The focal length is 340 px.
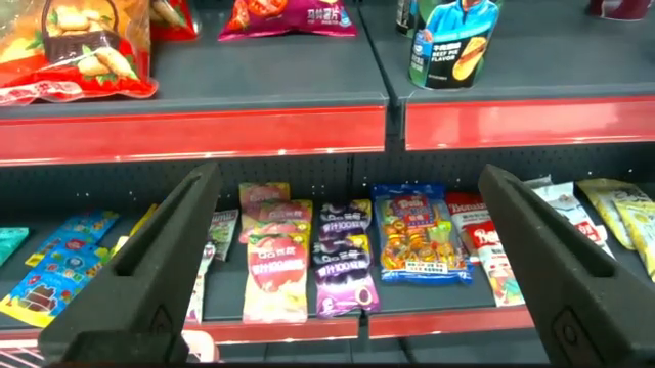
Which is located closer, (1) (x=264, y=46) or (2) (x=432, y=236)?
(1) (x=264, y=46)

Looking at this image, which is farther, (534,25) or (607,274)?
(534,25)

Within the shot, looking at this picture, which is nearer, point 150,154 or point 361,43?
point 150,154

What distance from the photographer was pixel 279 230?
66.0 cm

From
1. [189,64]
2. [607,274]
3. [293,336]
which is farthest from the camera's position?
[293,336]

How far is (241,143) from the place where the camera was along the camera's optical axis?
29.2 cm

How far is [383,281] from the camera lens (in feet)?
2.008

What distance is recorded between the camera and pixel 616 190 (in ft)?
2.481

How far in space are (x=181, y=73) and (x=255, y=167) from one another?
37.5 cm

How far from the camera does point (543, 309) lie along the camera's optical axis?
0.304 ft

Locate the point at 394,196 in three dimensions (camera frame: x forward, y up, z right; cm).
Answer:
(71.3, -1.2, 14.4)

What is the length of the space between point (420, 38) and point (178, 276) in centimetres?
27.9

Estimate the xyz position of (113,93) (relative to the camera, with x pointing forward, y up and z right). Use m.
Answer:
(0.289, 0.085, -0.186)

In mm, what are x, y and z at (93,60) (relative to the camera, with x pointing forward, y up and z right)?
(287, 113, -201)

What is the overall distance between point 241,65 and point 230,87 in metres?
0.050

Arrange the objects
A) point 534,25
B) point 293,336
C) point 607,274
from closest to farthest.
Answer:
point 607,274 < point 534,25 < point 293,336

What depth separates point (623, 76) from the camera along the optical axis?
31.7 cm

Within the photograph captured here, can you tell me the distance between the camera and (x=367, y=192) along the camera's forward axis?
760 mm

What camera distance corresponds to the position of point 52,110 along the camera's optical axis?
11.30 inches

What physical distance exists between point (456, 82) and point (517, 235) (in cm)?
22.8

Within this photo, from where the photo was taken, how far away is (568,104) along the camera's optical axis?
0.295m

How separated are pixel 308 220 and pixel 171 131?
0.435 metres

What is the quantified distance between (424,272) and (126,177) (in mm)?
633
